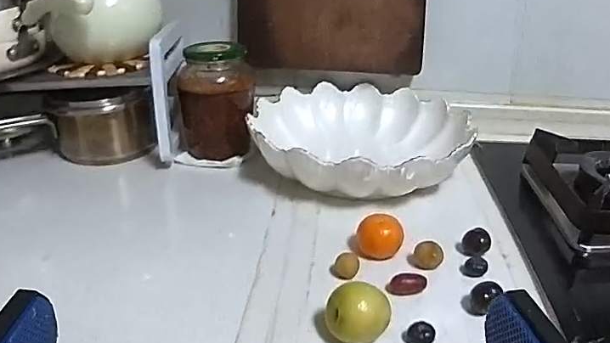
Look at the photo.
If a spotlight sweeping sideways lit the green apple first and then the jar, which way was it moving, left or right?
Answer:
left
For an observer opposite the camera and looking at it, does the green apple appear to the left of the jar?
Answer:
yes
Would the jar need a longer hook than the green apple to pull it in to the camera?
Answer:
yes
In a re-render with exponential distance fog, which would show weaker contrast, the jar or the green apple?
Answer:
the jar
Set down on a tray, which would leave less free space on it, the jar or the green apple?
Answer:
the jar
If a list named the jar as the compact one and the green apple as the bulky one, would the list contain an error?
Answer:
yes
